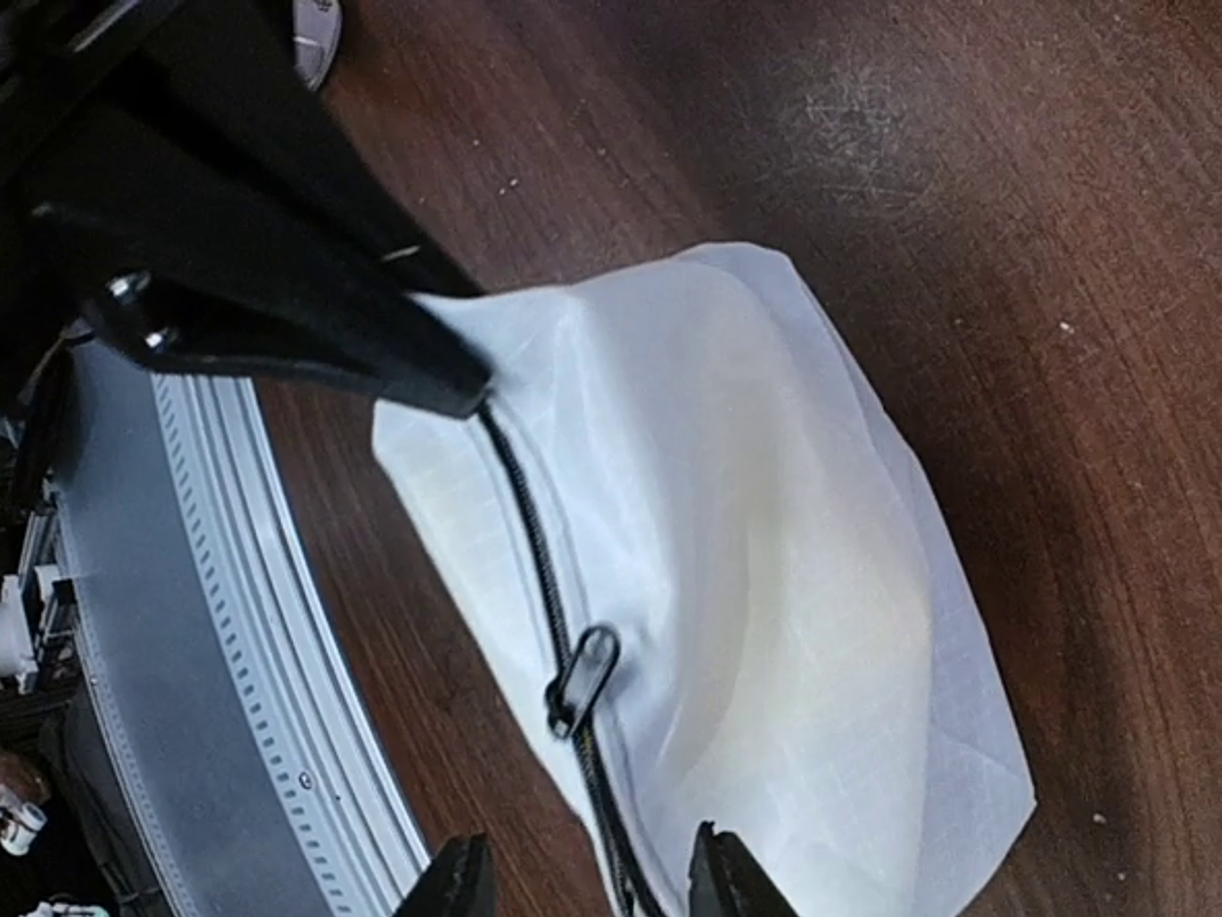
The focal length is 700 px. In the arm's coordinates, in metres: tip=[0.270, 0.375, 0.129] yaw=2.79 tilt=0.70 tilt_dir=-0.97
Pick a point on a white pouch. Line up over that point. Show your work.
White pouch: pixel (806, 697)
Where the gripper would land: (645, 822)
Gap right in the image ≈ 0.019 m
Gap up in the image ≈ 0.018 m
Image right, in the arm's axes = (cos(yaw), sin(yaw)) = (cos(2.79), sin(2.79)) = (-0.939, 0.344)
Image up, in the arm's axes = (-sin(yaw), cos(yaw)) = (-0.344, -0.939)
Move = gap right · image right + gap up · image up = 0.019 · (-0.939, 0.344) + 0.018 · (-0.344, -0.939) = (-0.024, -0.010) m
Goal = tip + move = (0.270, 0.375) + (-0.024, -0.010) = (0.246, 0.365) m
Length of the move = √((-0.024)² + (-0.010)²) = 0.026 m
Lined up before moving (within 0.02 m)? 0.026 ≥ 0.02, so no
